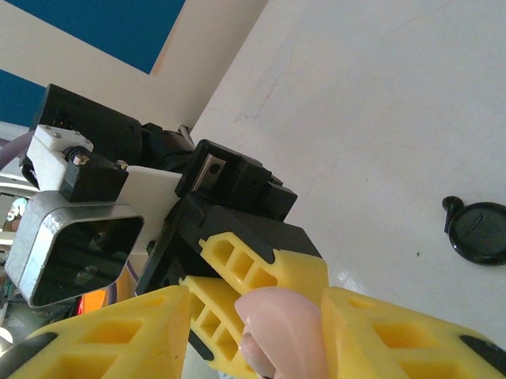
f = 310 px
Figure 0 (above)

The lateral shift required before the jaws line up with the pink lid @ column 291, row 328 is 1 cm to the right.
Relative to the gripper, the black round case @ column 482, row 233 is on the right.
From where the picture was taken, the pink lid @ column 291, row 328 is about 9 cm away.
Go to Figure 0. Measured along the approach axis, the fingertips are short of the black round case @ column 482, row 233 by 13 cm.
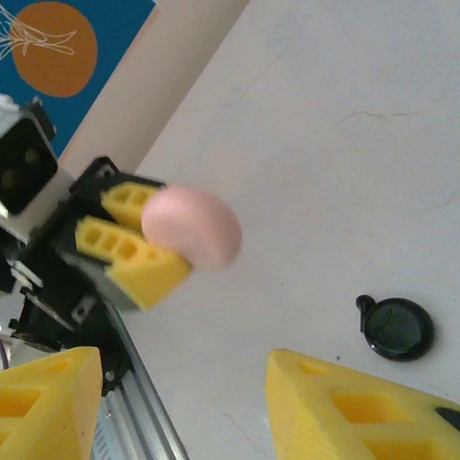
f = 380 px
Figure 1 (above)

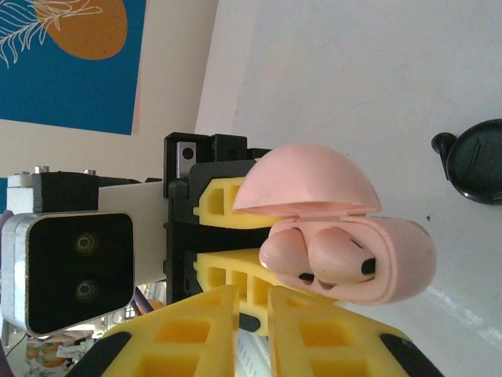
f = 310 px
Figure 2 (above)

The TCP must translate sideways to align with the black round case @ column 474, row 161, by 13 cm to the right.
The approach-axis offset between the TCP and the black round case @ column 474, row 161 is 10 cm.
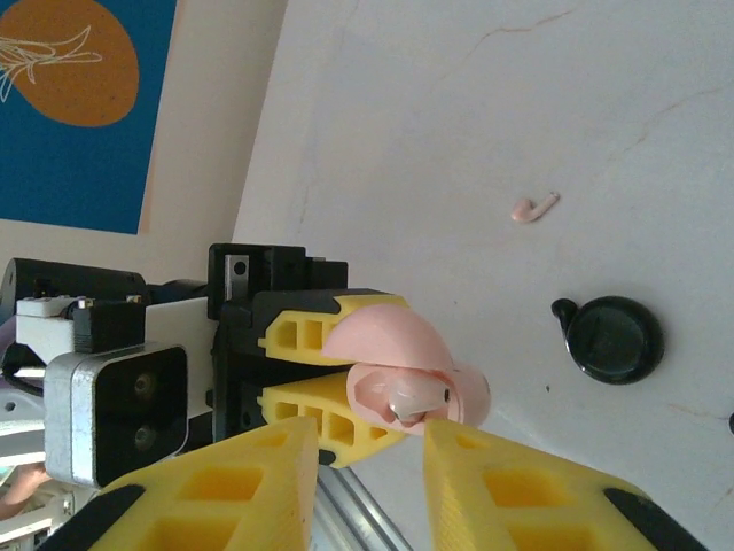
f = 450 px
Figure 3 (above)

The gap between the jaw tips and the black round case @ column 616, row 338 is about 20 cm.
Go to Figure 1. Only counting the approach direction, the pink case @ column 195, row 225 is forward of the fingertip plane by 7 cm.
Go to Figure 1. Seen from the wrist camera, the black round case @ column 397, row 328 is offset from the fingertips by 16 cm to the right.
